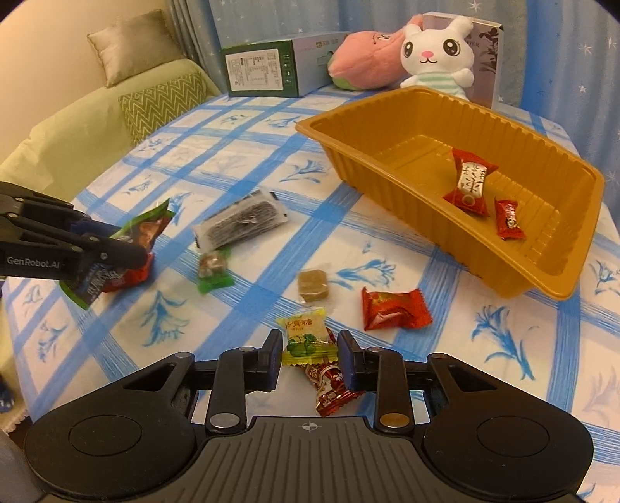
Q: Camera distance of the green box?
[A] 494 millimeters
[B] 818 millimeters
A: A
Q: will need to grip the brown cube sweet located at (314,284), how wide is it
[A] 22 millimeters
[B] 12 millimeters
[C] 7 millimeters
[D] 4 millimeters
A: A
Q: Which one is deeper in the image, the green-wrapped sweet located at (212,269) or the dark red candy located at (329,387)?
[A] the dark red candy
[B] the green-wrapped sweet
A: B
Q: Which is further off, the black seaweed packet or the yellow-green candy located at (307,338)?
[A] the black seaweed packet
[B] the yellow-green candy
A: A
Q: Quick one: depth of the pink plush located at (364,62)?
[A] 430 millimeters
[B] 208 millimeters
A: A
